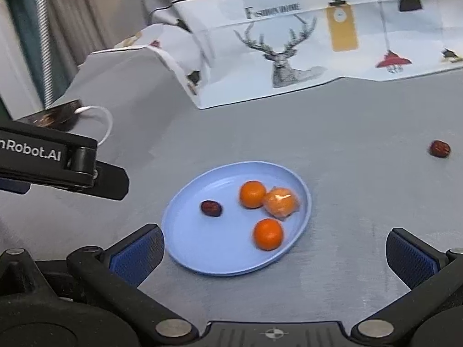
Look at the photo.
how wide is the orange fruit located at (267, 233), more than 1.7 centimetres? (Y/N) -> Y
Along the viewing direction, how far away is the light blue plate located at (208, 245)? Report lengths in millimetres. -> I'd estimate 414 millimetres.
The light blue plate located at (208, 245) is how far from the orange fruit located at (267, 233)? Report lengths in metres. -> It comes to 0.083 metres.
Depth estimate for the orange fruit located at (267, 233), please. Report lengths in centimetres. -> Around 38.7 centimetres.
